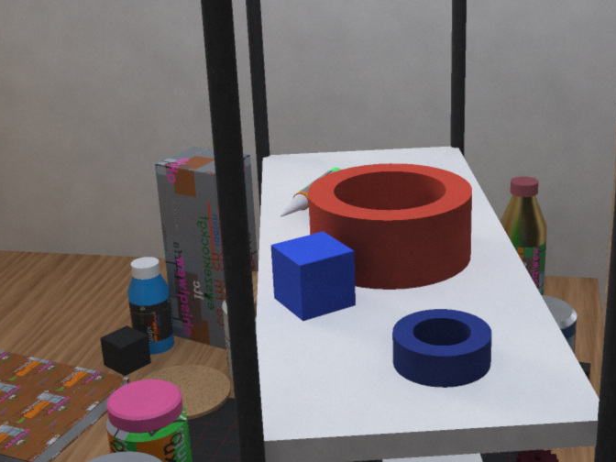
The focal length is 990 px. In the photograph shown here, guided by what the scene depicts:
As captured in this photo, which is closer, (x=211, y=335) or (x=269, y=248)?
(x=269, y=248)

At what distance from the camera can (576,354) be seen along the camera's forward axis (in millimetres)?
1049

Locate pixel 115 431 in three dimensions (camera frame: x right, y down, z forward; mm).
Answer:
(-151, 157, 781)

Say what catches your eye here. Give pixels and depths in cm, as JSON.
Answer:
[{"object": "bottle", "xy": [150, 304], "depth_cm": 107.0}, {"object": "cube", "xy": [313, 275], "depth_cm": 59.1}, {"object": "block", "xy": [126, 350], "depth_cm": 104.4}]

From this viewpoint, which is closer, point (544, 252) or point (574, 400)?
point (574, 400)

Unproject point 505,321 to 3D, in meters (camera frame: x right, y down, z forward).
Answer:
(0.118, 0.054, 0.586)

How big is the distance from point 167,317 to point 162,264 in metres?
0.237

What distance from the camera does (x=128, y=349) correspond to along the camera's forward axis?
1.046 m

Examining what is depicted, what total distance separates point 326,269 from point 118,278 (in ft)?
2.413

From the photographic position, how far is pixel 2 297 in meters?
1.246

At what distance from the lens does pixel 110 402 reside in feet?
2.582

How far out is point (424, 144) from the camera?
3.931ft

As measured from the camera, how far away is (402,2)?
1.138m

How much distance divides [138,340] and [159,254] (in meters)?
0.295

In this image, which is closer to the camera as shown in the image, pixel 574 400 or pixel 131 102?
pixel 574 400

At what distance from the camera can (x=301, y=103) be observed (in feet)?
3.974

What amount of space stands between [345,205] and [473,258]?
10.1 cm

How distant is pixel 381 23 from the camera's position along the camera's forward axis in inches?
45.39
